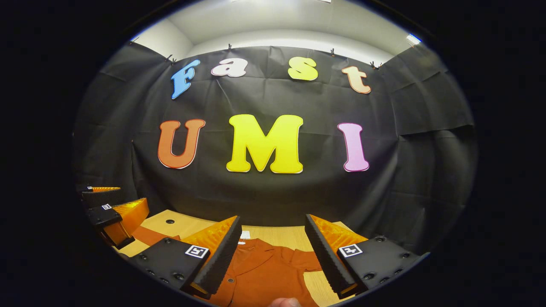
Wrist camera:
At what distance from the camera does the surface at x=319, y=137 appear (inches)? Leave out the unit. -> 25.7
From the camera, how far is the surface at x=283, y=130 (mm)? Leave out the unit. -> 642
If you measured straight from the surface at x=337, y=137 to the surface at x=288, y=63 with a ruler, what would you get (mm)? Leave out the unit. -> 624
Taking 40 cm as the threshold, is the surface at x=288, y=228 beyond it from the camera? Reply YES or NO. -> YES
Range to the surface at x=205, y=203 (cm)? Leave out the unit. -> 63.8
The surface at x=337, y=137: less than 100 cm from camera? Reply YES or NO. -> YES
